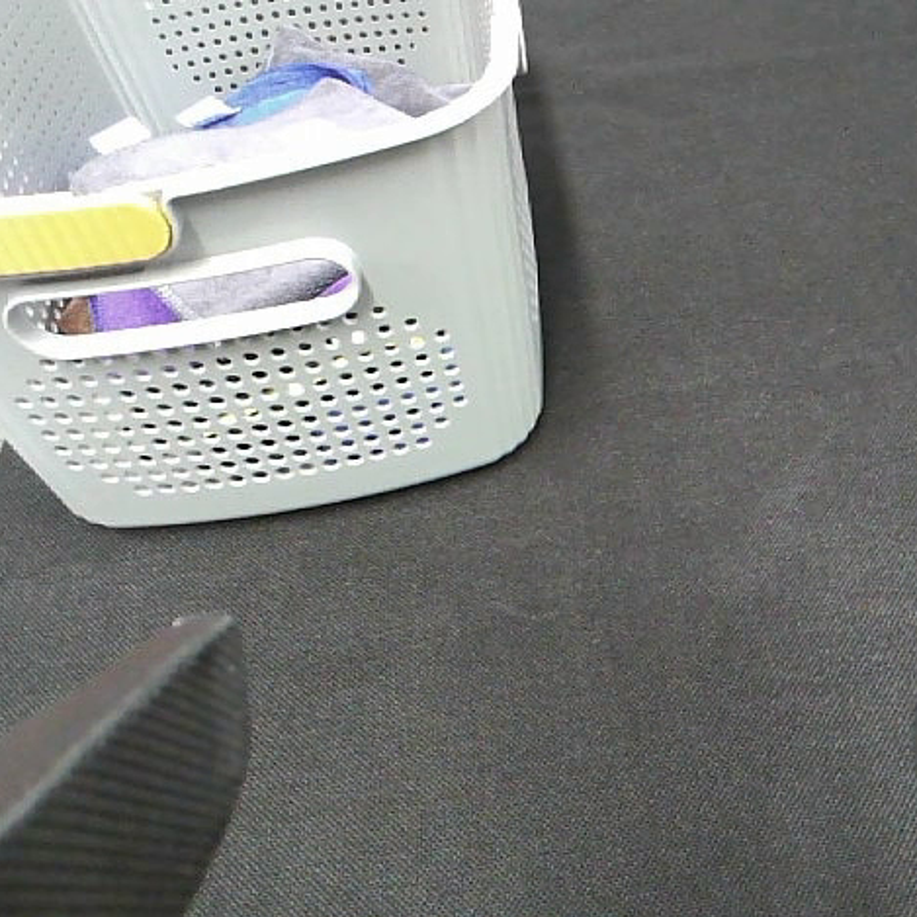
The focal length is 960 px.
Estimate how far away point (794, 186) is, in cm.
55.6
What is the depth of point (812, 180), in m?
0.559
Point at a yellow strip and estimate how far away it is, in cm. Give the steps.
Location: (59, 237)
Opposite edges: (62, 205), (68, 270)
Span in the image = sqrt((68 - 62)**2 + (270 - 205)**2) = 65 px
Real span ~ 2.0 cm
Distance = focal length * real span / span in the image = 960 * 2.0 / 65 = 29.5 cm
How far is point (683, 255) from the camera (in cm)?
52.7
